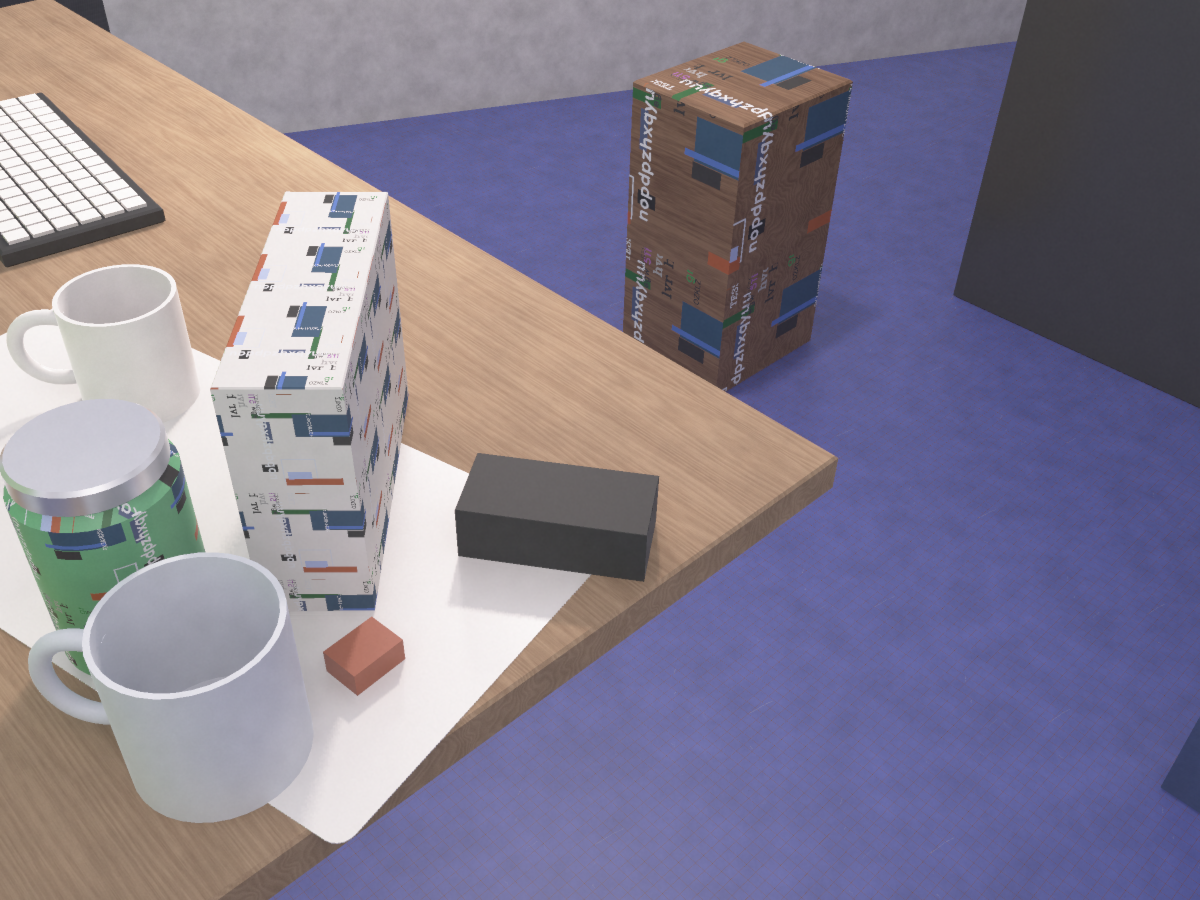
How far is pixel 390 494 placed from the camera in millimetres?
701

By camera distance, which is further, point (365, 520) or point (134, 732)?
point (365, 520)

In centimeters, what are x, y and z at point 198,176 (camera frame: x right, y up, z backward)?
(-36.1, 24.6, -104.0)

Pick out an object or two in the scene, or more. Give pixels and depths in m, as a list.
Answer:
- block [557,516]: 0.647 m
- mug [188,647]: 0.575 m

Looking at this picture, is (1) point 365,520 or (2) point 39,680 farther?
(1) point 365,520

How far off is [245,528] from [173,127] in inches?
26.44

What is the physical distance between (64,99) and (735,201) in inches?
45.67

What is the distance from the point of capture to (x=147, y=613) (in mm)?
547

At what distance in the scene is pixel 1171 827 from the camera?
61.72 inches

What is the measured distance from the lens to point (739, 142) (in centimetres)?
195.8

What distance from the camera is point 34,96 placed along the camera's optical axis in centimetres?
112.7

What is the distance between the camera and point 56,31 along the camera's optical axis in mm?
1310

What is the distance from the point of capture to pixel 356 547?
607mm

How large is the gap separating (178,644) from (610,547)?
0.757 feet

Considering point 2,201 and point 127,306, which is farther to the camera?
point 2,201

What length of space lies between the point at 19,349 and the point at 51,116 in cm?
45.1

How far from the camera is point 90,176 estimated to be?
100.0 cm

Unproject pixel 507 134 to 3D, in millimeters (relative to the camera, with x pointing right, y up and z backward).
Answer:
(-258, 881, -3234)
